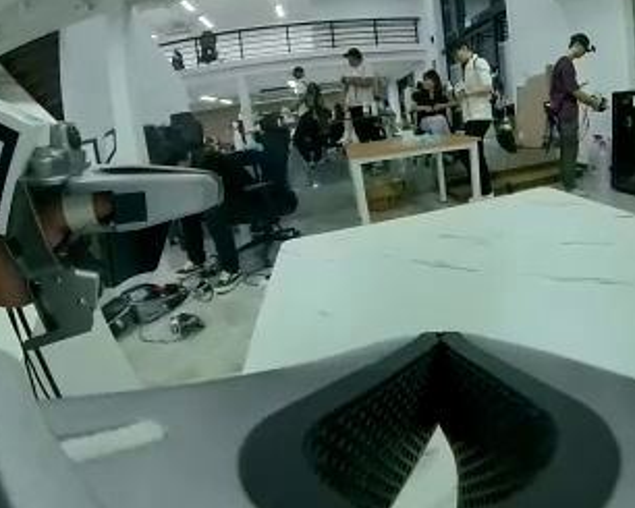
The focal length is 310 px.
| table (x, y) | (555,276) |
